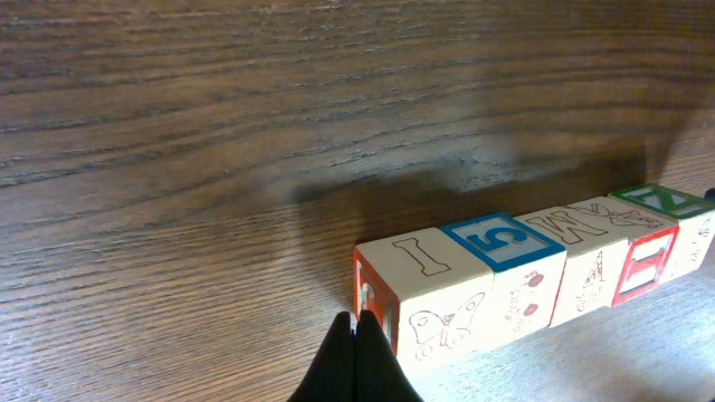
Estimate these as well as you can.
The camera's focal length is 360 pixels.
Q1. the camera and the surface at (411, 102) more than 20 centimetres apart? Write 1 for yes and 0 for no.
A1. 0

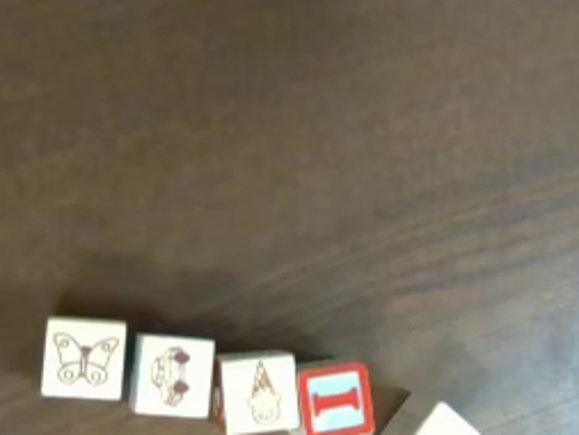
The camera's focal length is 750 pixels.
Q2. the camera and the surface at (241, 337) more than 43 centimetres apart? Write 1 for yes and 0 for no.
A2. 0

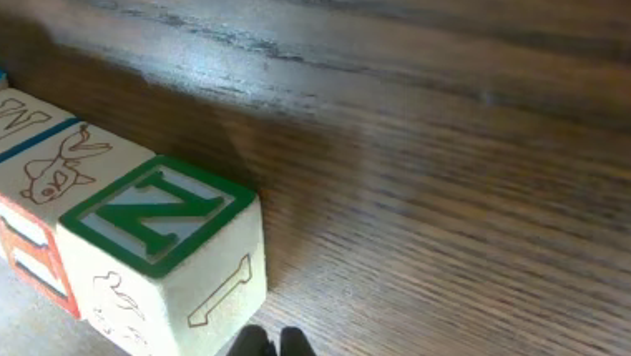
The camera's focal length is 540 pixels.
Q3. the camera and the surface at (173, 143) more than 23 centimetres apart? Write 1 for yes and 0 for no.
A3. 0

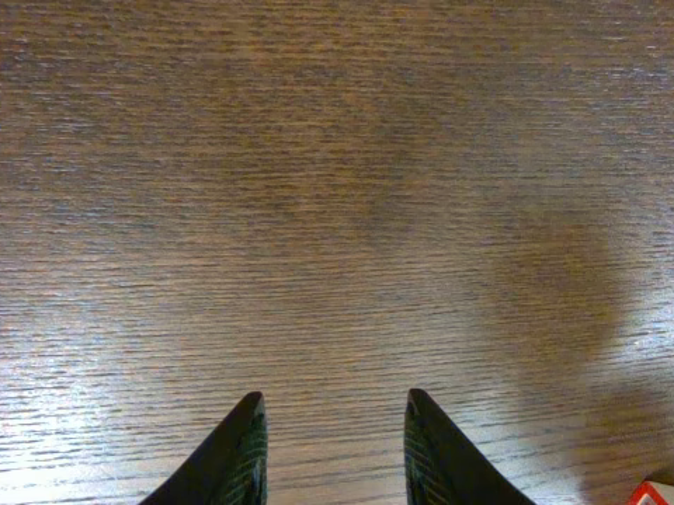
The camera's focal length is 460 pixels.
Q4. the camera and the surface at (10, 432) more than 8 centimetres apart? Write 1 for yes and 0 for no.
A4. 1

